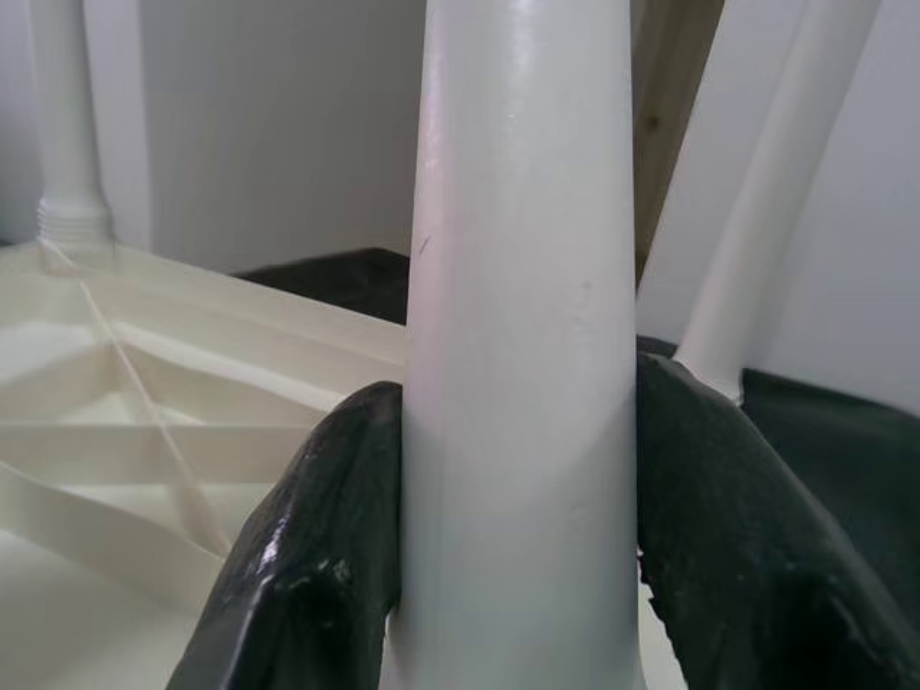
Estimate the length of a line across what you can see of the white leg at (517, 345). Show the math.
Real span: about 3.1 cm
Opposite edges: (410, 345), (633, 345)
Apparent span = 633 - 410 = 223 px
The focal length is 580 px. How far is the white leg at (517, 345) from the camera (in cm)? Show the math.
Depth = focal length * real span / apparent span = 580 * 3.1 / 223 = 8.1 cm
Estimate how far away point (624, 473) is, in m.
0.079
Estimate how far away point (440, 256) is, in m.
0.080
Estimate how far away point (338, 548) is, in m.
0.062
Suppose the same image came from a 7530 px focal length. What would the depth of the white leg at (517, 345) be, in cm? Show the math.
Depth = focal length * real span / apparent span = 7530 * 3.1 / 223 = 104.7 cm
